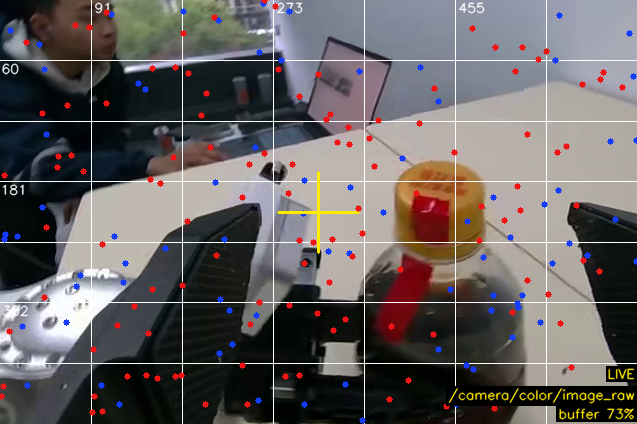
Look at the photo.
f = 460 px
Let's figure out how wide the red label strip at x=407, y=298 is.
1.1 cm

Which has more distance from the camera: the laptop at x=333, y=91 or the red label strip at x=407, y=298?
the laptop

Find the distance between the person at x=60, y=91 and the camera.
96.2 cm

